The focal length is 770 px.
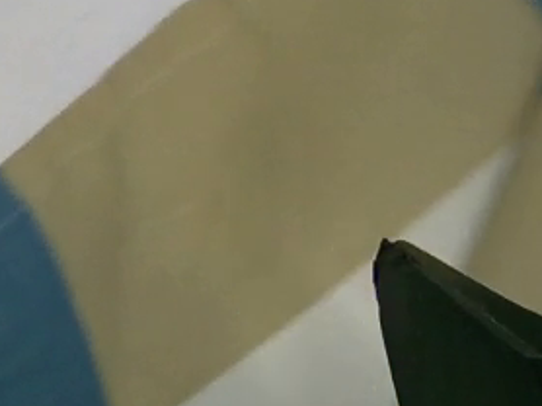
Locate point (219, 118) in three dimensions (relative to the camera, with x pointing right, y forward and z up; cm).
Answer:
(-2.0, 29.0, 3.2)

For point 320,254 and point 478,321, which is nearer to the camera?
point 478,321

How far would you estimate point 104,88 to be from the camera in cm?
31.0

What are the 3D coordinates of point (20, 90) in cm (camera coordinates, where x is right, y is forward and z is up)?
(-11.0, 32.7, 4.9)

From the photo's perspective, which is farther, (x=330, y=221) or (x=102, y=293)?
(x=102, y=293)

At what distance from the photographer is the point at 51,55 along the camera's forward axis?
1.062 ft

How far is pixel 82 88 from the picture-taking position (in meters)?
0.315

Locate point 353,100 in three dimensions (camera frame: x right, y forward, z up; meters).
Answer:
(0.028, 0.272, 0.036)

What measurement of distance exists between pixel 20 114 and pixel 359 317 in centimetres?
16.9

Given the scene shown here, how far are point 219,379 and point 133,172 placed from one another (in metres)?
0.086

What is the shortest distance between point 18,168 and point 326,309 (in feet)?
0.480

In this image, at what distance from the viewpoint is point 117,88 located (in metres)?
0.308

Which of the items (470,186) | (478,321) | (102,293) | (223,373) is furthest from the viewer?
(102,293)

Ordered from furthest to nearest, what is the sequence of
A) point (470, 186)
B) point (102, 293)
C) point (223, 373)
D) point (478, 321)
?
1. point (102, 293)
2. point (223, 373)
3. point (470, 186)
4. point (478, 321)

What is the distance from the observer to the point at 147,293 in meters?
0.290

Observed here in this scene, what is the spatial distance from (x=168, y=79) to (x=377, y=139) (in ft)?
0.286

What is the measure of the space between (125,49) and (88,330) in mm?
114

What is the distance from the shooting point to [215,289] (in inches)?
11.05

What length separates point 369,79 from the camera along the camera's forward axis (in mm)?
271

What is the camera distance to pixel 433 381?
4.81 inches

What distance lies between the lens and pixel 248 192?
28.2 cm

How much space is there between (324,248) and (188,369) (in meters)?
0.066

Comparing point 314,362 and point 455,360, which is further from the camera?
point 314,362
